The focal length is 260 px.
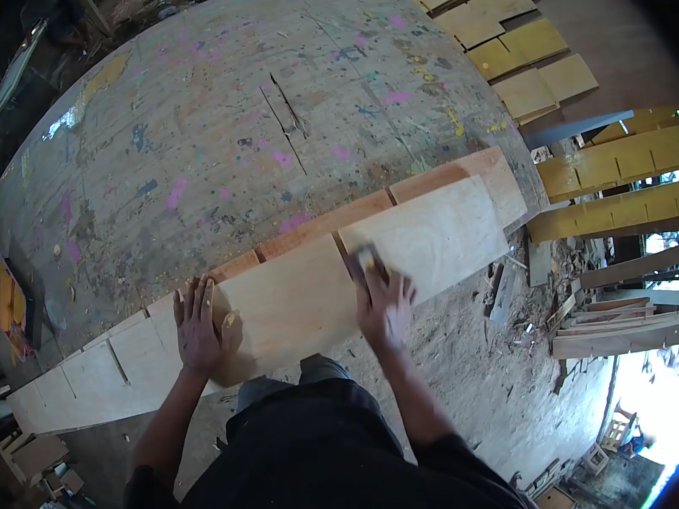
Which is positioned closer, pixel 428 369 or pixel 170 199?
pixel 170 199

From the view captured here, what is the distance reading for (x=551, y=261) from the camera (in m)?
1.540

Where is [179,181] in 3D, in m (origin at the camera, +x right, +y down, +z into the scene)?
(-0.353, -0.168, 0.487)

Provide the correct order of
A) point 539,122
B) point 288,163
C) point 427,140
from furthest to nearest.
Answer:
point 539,122 > point 427,140 > point 288,163

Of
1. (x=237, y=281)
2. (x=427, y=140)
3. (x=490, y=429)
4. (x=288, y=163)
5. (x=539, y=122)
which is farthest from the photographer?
(x=490, y=429)

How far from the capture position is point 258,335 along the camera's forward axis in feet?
1.508

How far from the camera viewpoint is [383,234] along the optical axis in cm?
49.9

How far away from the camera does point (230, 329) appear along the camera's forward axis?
17.27 inches

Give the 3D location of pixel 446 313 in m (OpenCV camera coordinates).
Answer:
(0.643, 0.346, 1.438)

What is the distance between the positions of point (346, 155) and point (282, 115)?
17.8 cm

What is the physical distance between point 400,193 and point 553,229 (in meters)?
1.776

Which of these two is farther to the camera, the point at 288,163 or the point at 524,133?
the point at 524,133

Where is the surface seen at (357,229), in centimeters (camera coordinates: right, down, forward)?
(3.4, -4.6, 49.2)

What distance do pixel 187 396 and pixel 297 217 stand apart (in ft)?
1.347

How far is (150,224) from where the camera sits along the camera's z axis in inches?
18.56

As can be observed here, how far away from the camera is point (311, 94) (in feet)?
1.771

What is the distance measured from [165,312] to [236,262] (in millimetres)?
187

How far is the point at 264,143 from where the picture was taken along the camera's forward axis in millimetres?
519

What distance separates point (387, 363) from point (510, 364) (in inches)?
68.72

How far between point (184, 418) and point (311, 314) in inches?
12.40

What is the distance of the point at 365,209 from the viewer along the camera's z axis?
0.513 metres

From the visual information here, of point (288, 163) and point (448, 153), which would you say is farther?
point (448, 153)

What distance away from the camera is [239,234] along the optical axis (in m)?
0.505
